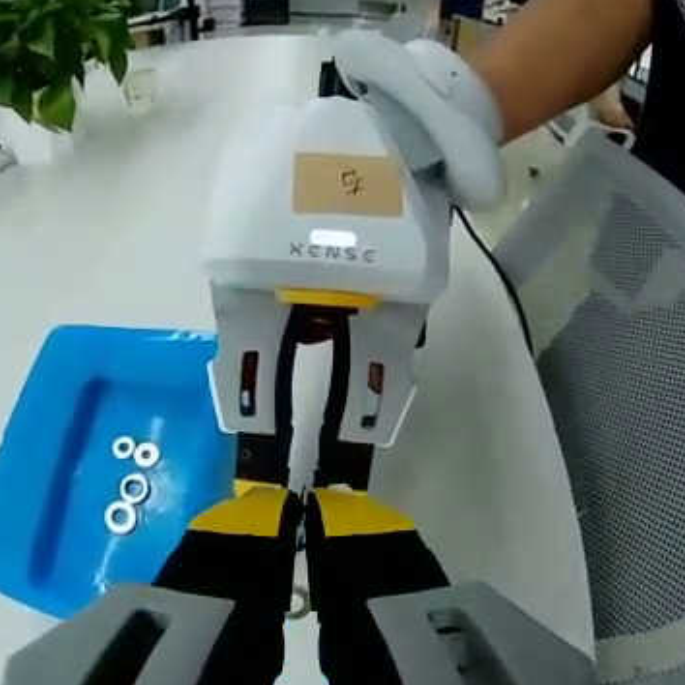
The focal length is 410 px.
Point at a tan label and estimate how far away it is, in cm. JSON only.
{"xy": [360, 186], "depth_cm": 9.0}
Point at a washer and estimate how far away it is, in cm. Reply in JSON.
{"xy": [120, 515], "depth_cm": 19.5}
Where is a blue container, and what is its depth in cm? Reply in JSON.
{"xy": [103, 382], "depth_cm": 25.7}
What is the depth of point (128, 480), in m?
0.210
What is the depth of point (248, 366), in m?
0.160
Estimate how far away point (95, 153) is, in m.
0.552
